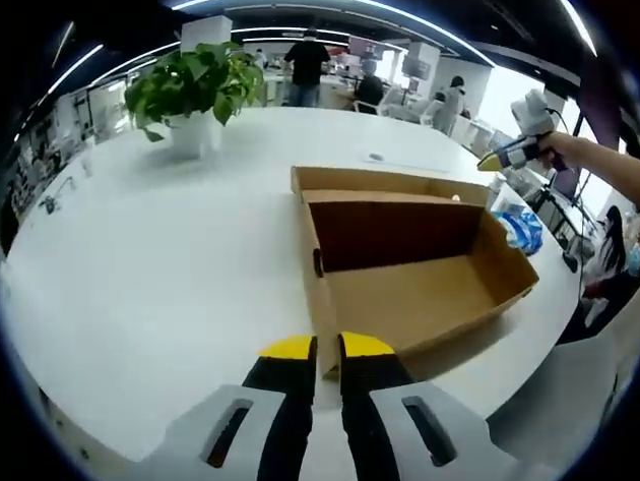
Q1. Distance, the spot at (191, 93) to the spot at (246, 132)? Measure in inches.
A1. 11.5 inches

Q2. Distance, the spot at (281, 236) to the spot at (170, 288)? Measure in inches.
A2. 6.7 inches

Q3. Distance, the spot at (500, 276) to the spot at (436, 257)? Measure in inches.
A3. 4.6 inches

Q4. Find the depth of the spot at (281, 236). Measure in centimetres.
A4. 29.8 centimetres

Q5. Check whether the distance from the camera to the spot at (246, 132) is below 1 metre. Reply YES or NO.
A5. YES

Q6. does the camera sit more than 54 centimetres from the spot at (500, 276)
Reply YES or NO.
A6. NO

